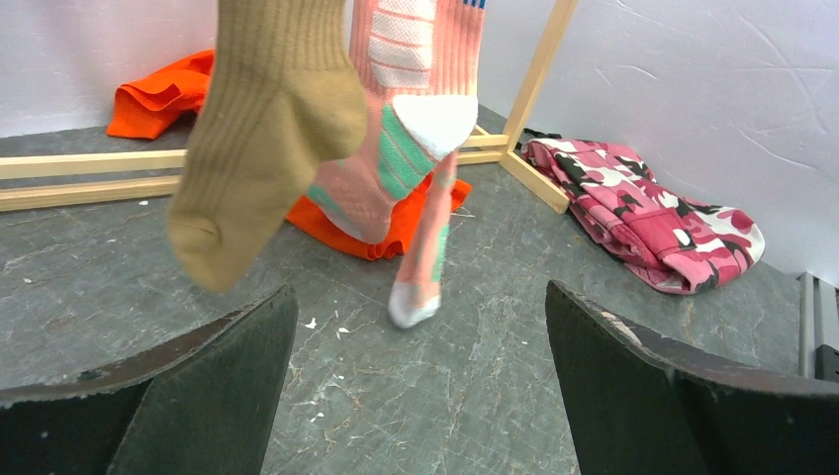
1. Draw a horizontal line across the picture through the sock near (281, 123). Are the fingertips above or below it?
below
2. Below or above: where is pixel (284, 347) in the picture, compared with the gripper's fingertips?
below
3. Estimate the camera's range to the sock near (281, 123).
approximately 217 mm
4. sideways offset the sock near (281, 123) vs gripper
left 71 mm
